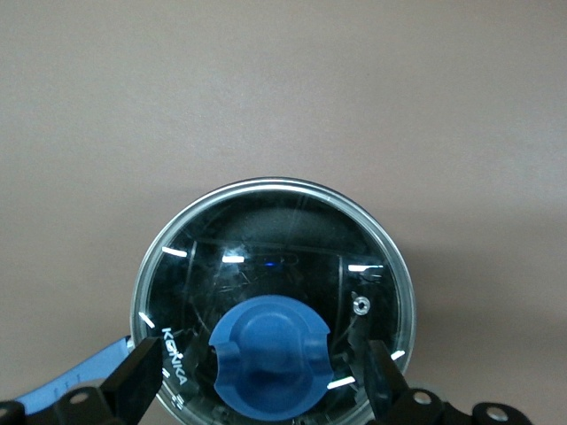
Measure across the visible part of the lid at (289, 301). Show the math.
Physical span ≈ 16.7 cm
Edge pixels: (133, 300), (413, 302)
Span in pixels = √((413 − 133)² + (302 − 300)²) = 280 px
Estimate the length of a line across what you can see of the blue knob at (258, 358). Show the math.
Physical span ≈ 5.1 cm
Edge pixels: (218, 362), (327, 353)
Span in pixels = √((327 − 218)² + (362 − 353)²) = 109 px
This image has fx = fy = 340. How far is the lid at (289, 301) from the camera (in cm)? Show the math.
Distance from the camera = focal length × physical span / span in pixels = 340 × 16.7 / 280 = 20.3 cm
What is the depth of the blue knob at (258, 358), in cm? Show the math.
Distance from the camera = focal length × physical span / span in pixels = 340 × 5.1 / 109 = 15.9 cm
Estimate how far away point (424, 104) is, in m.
0.28
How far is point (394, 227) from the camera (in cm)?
28.9
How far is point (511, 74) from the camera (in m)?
0.28
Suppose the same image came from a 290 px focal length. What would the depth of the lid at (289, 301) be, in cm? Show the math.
Distance from the camera = focal length × physical span / span in pixels = 290 × 16.7 / 280 = 17.3 cm
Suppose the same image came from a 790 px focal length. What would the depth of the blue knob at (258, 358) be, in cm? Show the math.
Distance from the camera = focal length × physical span / span in pixels = 790 × 5.1 / 109 = 37.0 cm
